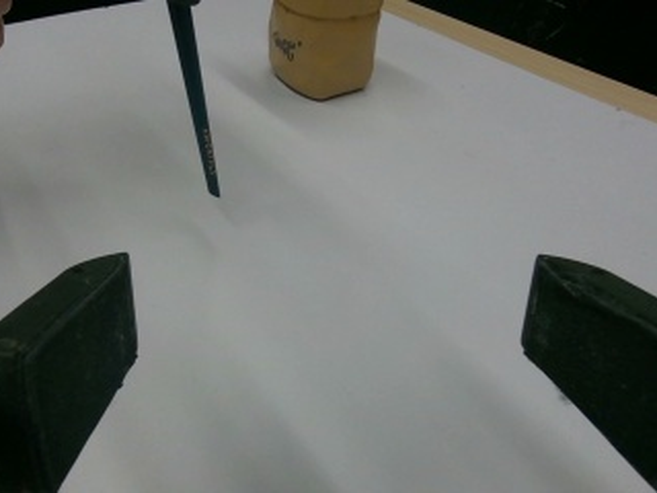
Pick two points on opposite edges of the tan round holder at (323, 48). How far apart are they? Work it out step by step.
Real size ~ 7.5 cm
Opposite edges: (269, 50), (374, 50)
Size in the image = 374 - 269 = 105 px
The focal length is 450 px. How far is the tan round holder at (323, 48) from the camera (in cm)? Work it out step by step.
Distance = focal length * real size / size in the image = 450 * 7.5 / 105 = 32.1 cm
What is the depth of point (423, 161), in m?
0.274
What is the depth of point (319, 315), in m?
0.192
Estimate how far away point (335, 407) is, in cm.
16.4
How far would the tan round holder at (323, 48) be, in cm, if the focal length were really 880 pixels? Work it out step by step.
Distance = focal length * real size / size in the image = 880 * 7.5 / 105 = 62.9 cm
